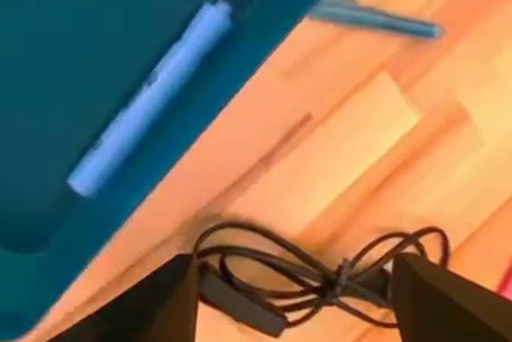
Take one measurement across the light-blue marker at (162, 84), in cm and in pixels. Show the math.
True span: about 12.4 cm
Endpoints: (76, 192), (227, 3)
Apparent span = sqrt((227 - 76)^2 + (192 - 3)^2) = 242 px
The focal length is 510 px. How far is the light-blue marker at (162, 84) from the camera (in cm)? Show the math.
Distance from the camera = focal length * true span / apparent span = 510 * 12.4 / 242 = 26.1 cm
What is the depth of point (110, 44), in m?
0.259
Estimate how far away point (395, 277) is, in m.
0.106
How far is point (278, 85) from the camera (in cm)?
28.7
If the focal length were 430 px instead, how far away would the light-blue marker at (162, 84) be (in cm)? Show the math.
Distance from the camera = focal length * true span / apparent span = 430 * 12.4 / 242 = 22.0 cm
